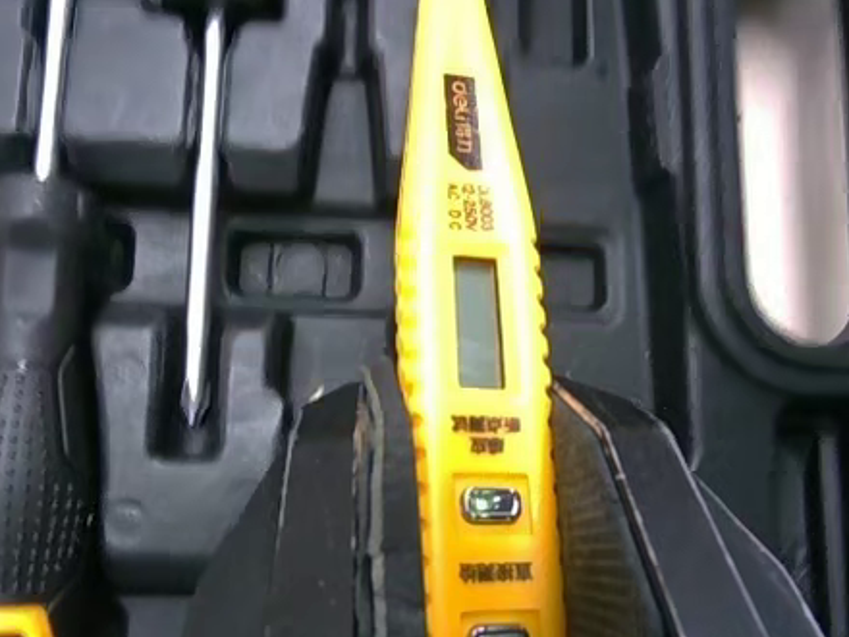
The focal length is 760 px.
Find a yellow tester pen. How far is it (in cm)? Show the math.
Location: (460, 358)
Edges: (399, 331), (544, 317)
Size in pixels = sqrt((544 - 399)^2 + (331 - 317)^2) = 146 px
Physical size ≈ 1.9 cm
Distance = focal length * physical size / size in pixels = 760 * 1.9 / 146 = 9.9 cm
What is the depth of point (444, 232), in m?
0.10
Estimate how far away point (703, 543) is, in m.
0.06
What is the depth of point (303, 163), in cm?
13.7
